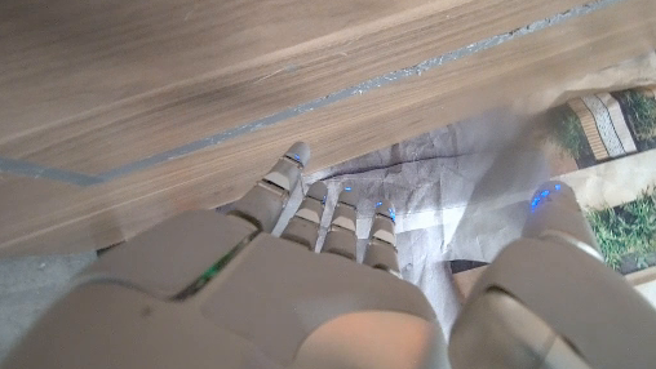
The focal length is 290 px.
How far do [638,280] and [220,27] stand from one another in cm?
69.5

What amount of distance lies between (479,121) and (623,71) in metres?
0.302

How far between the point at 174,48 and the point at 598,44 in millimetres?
515

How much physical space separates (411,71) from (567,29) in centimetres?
19.5

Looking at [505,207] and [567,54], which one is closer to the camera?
[567,54]

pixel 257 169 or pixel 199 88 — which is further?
pixel 257 169

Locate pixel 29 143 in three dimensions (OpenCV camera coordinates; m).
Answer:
(-0.189, -0.024, 0.212)

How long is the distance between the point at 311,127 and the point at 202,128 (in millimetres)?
111

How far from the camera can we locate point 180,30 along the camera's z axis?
15.9cm

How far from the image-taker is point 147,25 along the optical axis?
0.151 m

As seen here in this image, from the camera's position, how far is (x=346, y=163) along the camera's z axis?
525 millimetres

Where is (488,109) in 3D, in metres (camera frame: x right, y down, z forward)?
(0.297, -0.129, 0.498)

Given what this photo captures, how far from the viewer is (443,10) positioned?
20.1 centimetres

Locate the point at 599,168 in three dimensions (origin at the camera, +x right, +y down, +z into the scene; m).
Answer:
(0.491, -0.027, 0.463)

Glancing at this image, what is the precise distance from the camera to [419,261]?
0.492 m

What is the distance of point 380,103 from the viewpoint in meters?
0.326

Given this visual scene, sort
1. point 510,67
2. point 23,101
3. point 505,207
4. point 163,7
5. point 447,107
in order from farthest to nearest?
point 505,207 → point 447,107 → point 510,67 → point 23,101 → point 163,7

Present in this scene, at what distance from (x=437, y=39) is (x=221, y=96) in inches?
6.96

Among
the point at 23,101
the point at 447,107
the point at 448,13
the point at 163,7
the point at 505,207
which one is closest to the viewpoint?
the point at 163,7

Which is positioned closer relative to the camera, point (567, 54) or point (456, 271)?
point (567, 54)

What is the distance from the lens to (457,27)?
0.746 feet

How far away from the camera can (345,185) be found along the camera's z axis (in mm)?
523

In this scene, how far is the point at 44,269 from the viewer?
0.465 meters
